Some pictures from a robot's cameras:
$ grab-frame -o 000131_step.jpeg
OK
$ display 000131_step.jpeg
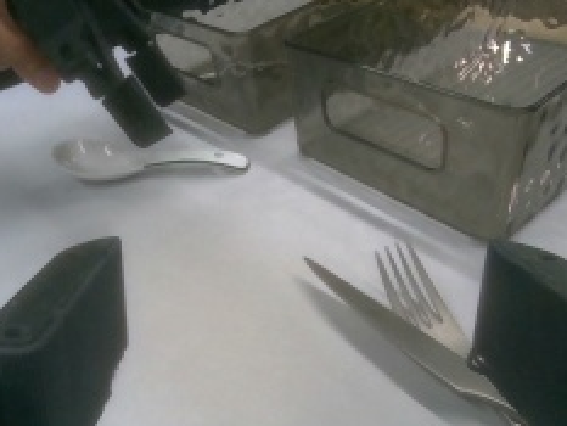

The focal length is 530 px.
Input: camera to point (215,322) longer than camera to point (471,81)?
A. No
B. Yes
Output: A. No
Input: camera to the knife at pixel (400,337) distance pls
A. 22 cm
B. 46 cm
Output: A. 22 cm
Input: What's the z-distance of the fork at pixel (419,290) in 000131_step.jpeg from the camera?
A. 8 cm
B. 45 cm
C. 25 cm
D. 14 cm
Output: C. 25 cm
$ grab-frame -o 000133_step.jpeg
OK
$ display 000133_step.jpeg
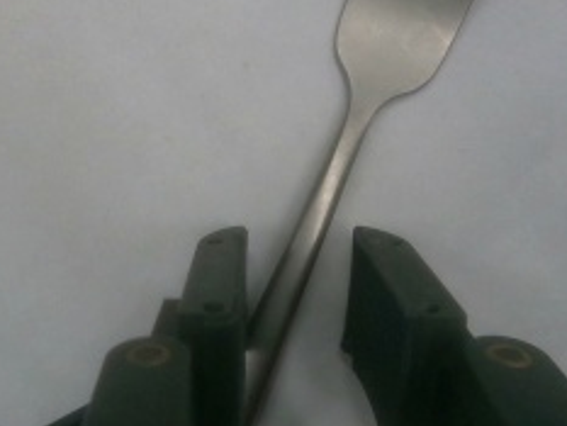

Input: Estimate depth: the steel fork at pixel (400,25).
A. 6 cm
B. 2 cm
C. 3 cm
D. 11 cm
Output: D. 11 cm
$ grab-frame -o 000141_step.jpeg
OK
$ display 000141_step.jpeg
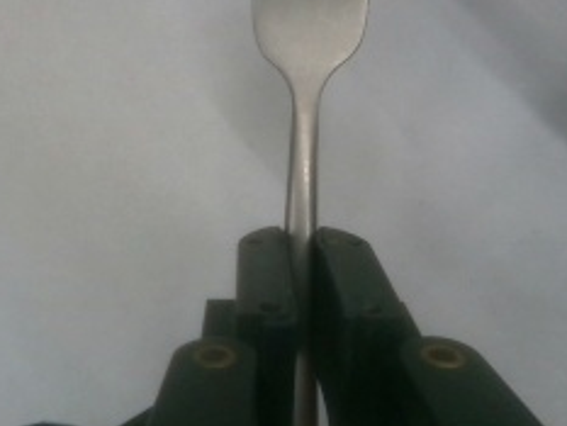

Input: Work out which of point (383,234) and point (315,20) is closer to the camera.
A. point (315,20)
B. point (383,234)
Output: A. point (315,20)
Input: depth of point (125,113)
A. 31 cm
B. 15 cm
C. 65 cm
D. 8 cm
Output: B. 15 cm
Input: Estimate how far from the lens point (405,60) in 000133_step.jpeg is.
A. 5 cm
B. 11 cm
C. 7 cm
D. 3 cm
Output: B. 11 cm
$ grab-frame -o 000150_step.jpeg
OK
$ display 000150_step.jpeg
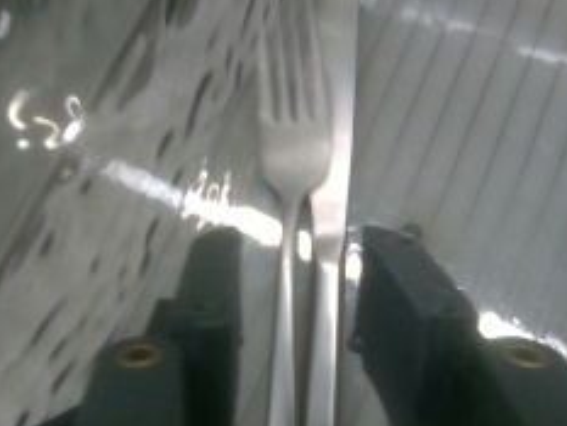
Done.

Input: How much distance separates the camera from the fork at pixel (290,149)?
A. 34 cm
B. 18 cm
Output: B. 18 cm
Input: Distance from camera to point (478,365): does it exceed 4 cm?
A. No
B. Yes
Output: B. Yes
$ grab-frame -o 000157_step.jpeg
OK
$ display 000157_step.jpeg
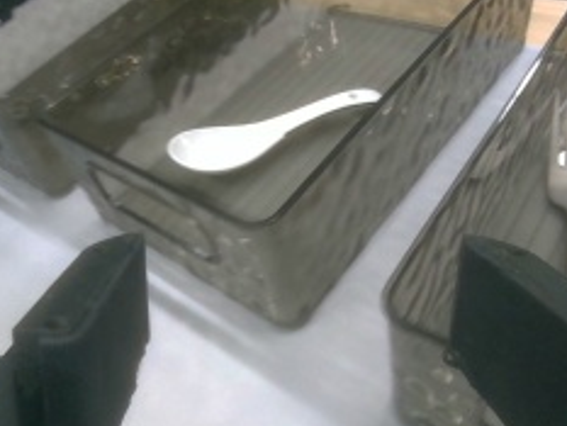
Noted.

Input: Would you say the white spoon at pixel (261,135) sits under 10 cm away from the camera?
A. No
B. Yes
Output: A. No
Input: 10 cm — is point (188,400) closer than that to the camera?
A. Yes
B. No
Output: B. No
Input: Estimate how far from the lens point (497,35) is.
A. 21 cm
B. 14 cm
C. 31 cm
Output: C. 31 cm
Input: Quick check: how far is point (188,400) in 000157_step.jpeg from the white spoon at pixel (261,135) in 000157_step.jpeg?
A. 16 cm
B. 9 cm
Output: A. 16 cm
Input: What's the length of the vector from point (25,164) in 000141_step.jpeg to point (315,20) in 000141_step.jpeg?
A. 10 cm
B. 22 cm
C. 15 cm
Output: A. 10 cm
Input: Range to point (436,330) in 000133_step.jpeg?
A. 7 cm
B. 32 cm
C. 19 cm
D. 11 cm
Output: A. 7 cm
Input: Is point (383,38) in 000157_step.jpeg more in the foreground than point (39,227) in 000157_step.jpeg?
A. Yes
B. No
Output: B. No
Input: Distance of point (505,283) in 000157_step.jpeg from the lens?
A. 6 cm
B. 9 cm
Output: B. 9 cm
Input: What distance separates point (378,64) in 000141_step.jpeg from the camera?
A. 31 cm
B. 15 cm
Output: B. 15 cm
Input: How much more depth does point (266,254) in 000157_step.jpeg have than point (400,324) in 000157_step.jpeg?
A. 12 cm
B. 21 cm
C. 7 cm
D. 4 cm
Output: D. 4 cm
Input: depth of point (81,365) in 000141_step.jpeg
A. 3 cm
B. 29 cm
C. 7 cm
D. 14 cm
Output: D. 14 cm
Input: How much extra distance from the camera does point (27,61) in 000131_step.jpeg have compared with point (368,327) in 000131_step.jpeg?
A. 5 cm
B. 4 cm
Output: A. 5 cm
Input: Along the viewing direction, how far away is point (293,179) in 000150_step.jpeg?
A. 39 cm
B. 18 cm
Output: B. 18 cm
